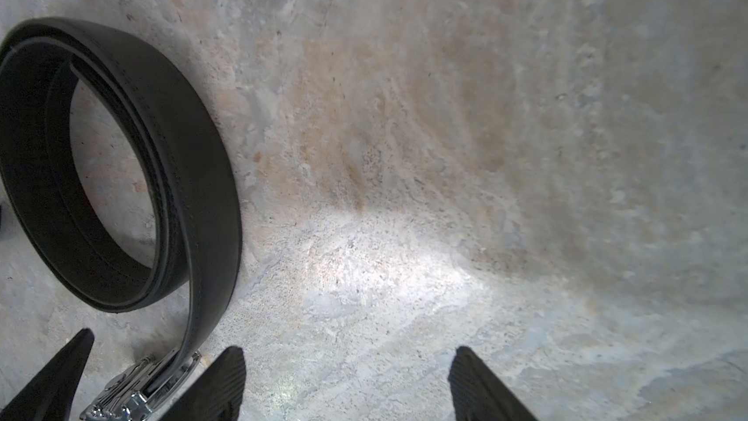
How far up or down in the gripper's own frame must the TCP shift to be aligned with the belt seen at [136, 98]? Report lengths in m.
up 0.063 m
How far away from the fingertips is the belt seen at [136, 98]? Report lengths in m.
0.129 m
